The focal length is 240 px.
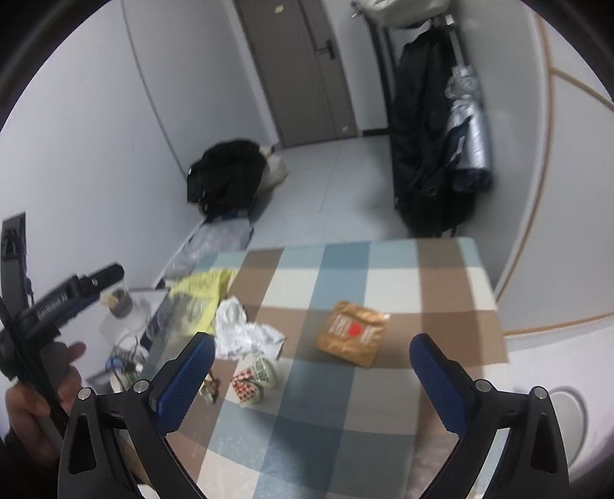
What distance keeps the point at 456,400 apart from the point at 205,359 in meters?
0.099

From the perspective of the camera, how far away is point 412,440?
0.143 m

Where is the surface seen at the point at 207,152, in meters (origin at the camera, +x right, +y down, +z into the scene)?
(-0.585, -0.620, 1.097)

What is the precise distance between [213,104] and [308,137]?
3.802 ft

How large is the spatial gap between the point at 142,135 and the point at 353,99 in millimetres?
1890

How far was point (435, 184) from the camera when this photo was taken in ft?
1.215

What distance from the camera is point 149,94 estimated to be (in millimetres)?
787

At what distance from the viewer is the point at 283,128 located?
2.227 meters

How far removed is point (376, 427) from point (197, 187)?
47.48 inches

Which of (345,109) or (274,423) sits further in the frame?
(345,109)

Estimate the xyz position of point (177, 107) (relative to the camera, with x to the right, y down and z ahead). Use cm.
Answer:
(-83.1, -96.6, 101.7)

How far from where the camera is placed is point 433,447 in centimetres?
13.2

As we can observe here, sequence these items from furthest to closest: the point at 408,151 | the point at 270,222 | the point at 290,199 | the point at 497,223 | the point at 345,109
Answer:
1. the point at 345,109
2. the point at 290,199
3. the point at 270,222
4. the point at 408,151
5. the point at 497,223

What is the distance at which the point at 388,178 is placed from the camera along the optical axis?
52.39 inches

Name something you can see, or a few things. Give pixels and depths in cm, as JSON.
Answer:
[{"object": "yellow bag", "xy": [203, 296], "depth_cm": 28.5}, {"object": "brown paper bag", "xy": [353, 332], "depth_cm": 22.8}, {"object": "checked cloth", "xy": [384, 415], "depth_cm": 16.7}]

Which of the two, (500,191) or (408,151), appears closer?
(500,191)

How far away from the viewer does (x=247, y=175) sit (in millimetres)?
1122

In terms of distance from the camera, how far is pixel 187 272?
98.3 cm
